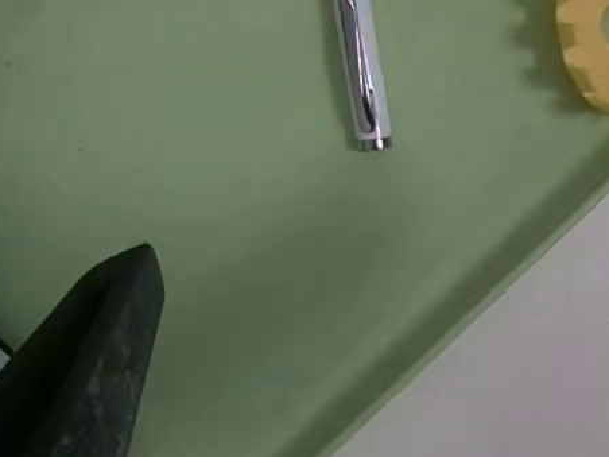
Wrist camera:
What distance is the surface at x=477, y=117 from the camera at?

Maybe 0.223 metres.

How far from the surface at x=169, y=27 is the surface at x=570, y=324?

roughly 0.129 metres

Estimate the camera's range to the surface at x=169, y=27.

Somewhere near 0.223 metres.

